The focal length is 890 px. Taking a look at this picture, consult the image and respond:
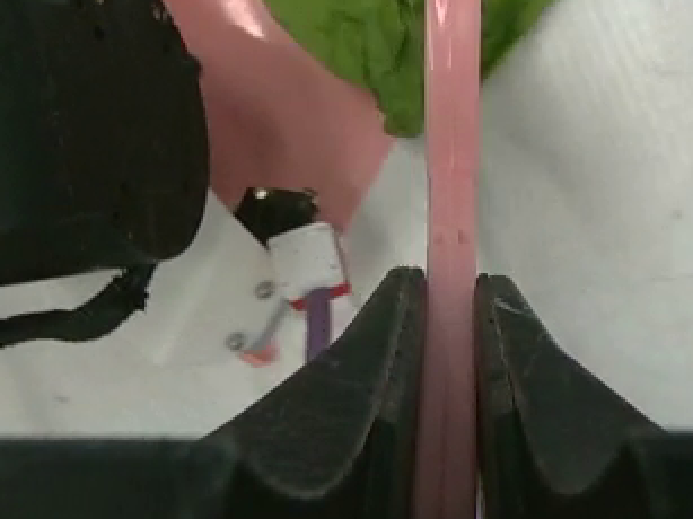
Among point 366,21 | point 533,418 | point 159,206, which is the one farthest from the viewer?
point 366,21

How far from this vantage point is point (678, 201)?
313 millimetres

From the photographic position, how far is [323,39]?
1.082 feet

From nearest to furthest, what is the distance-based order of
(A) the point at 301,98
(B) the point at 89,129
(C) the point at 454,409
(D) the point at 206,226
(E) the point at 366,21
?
(C) the point at 454,409
(B) the point at 89,129
(D) the point at 206,226
(E) the point at 366,21
(A) the point at 301,98

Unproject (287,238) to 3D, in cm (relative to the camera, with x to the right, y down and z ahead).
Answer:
(-1.6, -0.6, 25.9)

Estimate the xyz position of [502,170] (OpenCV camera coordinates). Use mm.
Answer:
(59, -34, 330)

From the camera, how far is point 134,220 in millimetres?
160

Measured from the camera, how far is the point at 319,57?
33.6 centimetres

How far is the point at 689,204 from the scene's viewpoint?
31.2cm

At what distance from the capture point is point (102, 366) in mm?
391

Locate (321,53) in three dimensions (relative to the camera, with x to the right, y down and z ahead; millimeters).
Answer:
(-9, -78, 333)

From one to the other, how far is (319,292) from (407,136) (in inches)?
4.01

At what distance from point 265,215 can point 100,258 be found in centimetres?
10.2

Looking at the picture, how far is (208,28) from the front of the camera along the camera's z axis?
35.7 centimetres

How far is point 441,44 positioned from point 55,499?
0.13 m

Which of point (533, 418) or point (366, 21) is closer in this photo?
point (533, 418)

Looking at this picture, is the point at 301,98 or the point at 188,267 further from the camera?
the point at 301,98

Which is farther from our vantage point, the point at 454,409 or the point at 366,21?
the point at 366,21

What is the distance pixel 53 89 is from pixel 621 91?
22.8cm

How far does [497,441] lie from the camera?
8.4 cm

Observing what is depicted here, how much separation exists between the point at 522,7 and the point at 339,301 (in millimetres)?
132

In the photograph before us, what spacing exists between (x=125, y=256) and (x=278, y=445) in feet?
0.30

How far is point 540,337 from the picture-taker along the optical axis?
10.9 cm
